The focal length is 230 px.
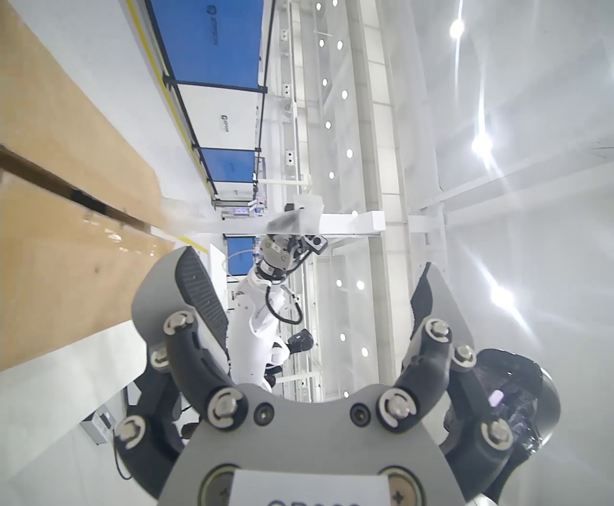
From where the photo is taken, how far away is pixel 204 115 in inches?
117.46

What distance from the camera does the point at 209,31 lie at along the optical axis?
1.92m

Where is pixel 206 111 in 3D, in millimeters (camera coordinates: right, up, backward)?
(-1408, 1856, -2918)

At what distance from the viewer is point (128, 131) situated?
171.3cm

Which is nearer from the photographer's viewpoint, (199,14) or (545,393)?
(545,393)

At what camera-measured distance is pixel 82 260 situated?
0.600ft

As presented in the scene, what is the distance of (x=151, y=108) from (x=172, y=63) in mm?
569

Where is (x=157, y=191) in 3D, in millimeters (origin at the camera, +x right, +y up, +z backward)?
(-250, 98, -357)

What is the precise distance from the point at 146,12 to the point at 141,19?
95 millimetres

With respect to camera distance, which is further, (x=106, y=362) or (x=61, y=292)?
(x=106, y=362)

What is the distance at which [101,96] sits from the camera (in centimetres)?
135.2

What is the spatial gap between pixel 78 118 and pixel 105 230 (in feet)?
0.33

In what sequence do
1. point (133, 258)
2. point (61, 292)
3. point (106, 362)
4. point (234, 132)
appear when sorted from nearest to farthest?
point (61, 292)
point (133, 258)
point (106, 362)
point (234, 132)

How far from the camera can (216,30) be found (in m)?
1.91

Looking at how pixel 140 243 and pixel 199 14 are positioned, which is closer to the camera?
pixel 140 243

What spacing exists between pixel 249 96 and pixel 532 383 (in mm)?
3371

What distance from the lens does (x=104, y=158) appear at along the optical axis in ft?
0.72

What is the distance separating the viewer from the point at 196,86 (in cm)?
251.5

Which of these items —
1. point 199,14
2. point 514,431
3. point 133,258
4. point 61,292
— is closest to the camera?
point 61,292

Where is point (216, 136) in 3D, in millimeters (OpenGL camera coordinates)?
(-1481, 1787, -3442)

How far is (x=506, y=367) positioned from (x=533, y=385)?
0.228ft

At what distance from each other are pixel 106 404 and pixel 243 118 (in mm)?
3328

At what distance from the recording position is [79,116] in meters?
0.19
